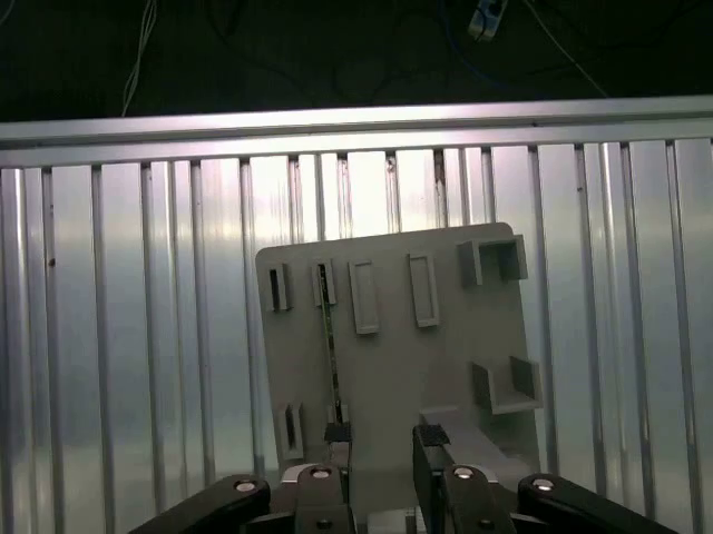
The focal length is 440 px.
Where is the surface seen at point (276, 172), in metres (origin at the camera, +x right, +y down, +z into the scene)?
(-0.063, -0.082, 0.359)

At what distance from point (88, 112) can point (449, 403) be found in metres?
1.233

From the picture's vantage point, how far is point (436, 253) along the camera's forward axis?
1.152 ft

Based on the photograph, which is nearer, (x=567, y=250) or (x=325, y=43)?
(x=567, y=250)

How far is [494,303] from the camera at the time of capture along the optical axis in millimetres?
352

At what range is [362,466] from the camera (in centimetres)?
34.5

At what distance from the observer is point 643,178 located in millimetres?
368

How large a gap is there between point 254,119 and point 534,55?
1.127 metres

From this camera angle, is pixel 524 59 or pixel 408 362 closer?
pixel 408 362

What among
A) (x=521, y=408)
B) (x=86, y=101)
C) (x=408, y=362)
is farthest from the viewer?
(x=86, y=101)

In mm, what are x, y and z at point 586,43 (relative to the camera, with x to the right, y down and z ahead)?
(644, -638, 1212)

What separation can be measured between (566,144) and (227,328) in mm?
319

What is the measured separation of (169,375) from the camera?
350 millimetres

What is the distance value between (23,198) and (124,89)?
38.36 inches

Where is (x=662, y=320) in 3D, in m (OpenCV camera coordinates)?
(0.257, 0.040, 0.365)

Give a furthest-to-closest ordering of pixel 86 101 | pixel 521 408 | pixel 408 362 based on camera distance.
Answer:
pixel 86 101, pixel 408 362, pixel 521 408

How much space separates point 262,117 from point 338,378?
0.219 metres

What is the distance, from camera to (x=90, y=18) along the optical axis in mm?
1169

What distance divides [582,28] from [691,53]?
316 mm

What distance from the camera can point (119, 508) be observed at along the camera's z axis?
0.345 metres

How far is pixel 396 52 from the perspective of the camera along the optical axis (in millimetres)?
1183

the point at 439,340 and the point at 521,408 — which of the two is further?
the point at 439,340

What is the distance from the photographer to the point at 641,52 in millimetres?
1217
